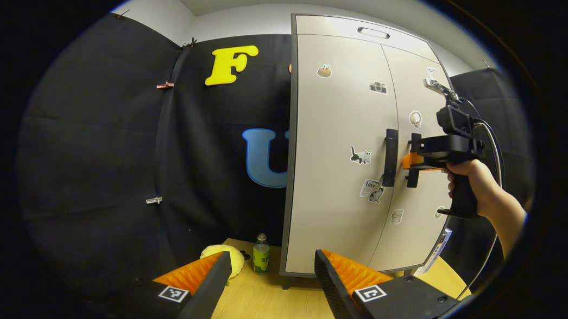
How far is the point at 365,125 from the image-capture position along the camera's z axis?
1.215ft

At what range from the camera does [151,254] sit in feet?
1.959

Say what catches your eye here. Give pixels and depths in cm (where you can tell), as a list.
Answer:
- small green bottle (261,254): 52.9 cm
- drawer-style handle (373,32)
- yellow plush toy (236,261): 54.1 cm

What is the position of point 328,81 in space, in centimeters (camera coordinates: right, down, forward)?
(11.1, -21.9, 37.7)

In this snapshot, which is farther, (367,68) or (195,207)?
(195,207)

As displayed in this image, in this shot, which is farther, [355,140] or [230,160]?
[230,160]

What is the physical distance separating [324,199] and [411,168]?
0.736ft

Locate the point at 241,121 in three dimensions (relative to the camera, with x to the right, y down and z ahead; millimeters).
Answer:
(-196, -209, 789)

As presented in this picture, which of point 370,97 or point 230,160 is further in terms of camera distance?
point 230,160

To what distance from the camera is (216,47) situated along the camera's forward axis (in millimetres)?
774

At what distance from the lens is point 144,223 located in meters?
0.611

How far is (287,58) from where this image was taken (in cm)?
75.9

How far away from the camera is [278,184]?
2.584 feet

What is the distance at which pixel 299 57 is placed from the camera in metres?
0.383

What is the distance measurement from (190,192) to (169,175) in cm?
15.7

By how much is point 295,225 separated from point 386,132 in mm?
335

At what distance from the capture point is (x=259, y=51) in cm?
76.9

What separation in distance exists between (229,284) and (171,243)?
54.1 centimetres
